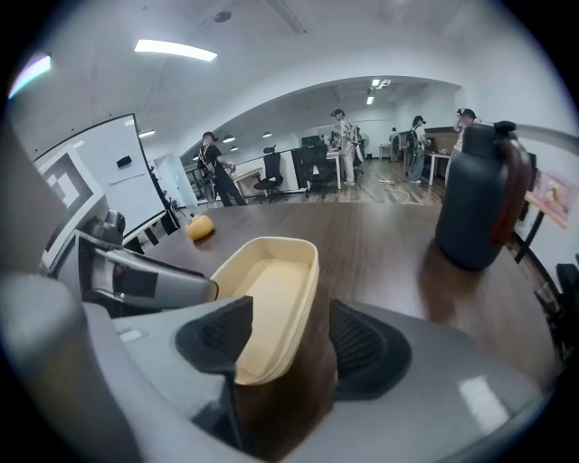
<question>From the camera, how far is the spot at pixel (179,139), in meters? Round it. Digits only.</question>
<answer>3.4</answer>
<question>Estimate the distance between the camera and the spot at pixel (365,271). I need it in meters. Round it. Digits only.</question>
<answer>0.2</answer>
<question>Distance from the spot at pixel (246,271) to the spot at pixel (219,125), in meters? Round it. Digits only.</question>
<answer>4.3</answer>
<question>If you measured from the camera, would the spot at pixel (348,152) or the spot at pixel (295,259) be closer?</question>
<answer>spot at pixel (295,259)</answer>
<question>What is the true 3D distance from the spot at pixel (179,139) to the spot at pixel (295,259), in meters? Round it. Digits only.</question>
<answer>6.1</answer>
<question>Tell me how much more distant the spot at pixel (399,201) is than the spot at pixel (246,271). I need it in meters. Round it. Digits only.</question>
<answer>1.7</answer>
